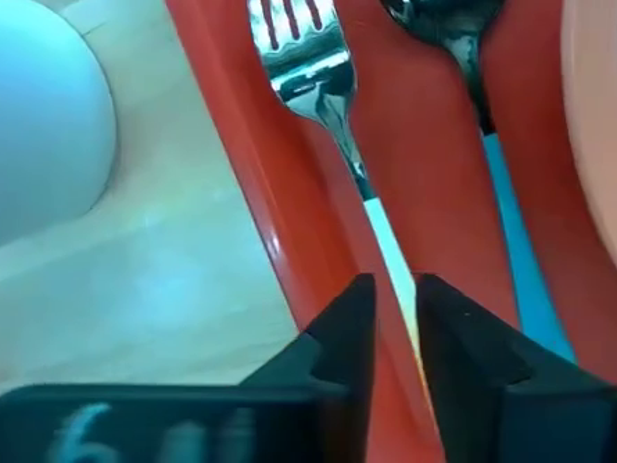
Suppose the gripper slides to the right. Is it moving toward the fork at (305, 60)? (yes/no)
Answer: No
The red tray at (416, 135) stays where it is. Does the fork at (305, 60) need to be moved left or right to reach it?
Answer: Right
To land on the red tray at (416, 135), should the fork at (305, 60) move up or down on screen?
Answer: Down
